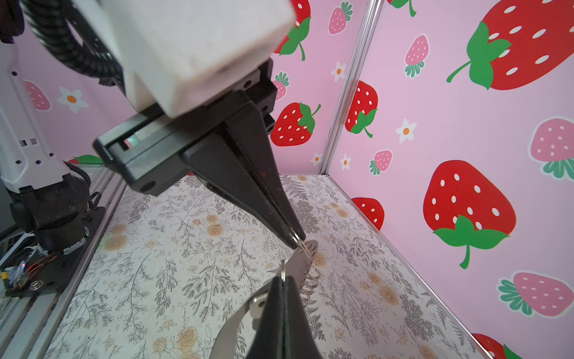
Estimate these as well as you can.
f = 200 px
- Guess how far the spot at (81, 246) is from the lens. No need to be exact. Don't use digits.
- Forty centimetres
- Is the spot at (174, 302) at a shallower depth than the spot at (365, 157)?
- Yes
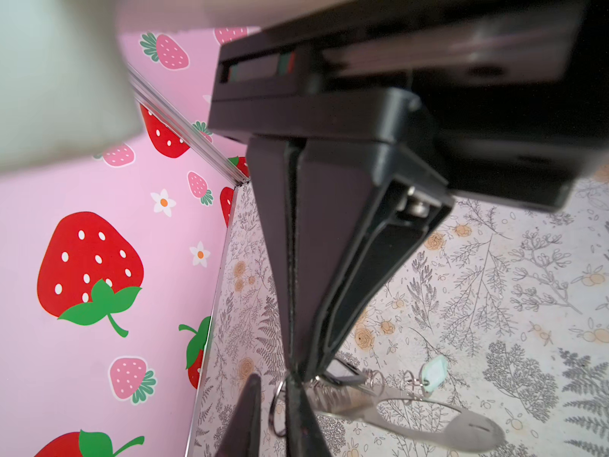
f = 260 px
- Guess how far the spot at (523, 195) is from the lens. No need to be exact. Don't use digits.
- Eight centimetres
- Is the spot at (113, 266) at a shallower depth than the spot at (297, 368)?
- No
